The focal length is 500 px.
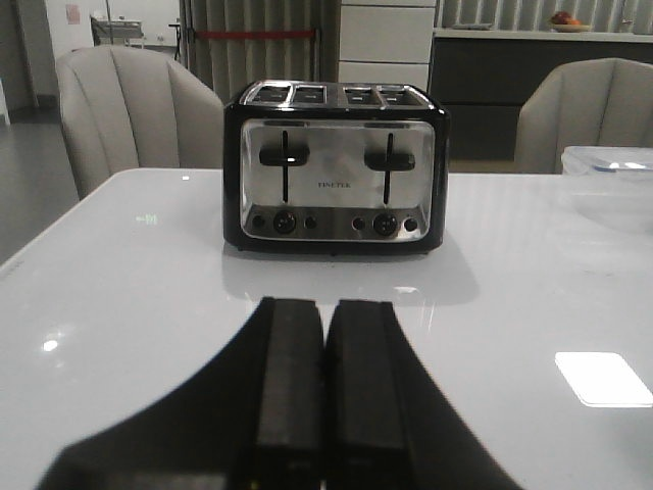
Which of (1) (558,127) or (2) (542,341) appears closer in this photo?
(2) (542,341)

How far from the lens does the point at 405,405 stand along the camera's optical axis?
0.265 ft

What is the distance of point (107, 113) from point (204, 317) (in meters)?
1.179

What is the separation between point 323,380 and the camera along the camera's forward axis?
0.294 ft

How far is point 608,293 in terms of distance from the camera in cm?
53.3

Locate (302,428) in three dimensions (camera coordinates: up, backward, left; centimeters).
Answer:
(-3.1, -7.6, 0.4)

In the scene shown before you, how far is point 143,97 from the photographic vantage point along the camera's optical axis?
151.3cm

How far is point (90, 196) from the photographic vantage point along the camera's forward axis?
767mm

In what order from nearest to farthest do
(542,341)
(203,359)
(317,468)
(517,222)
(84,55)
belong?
1. (317,468)
2. (203,359)
3. (542,341)
4. (517,222)
5. (84,55)

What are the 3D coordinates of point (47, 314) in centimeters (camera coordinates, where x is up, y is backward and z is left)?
(-8.5, -46.6, 25.8)

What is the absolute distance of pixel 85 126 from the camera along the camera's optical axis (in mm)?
1377

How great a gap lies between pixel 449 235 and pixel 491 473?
61.1cm

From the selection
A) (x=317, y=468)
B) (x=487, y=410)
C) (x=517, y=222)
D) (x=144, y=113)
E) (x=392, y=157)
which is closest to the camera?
(x=317, y=468)

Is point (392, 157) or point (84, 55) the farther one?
point (84, 55)

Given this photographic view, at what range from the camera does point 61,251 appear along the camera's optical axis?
58.7 cm

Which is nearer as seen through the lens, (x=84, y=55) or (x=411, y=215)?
(x=411, y=215)

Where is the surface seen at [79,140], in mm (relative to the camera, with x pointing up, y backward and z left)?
(221, -1362, 671)

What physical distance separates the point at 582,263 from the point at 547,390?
0.848 feet

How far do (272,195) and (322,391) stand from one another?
0.482 metres

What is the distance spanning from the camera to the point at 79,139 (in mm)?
1361

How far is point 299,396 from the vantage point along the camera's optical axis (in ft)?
0.271

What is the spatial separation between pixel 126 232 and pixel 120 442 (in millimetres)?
625

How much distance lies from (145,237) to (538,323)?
46.3 cm
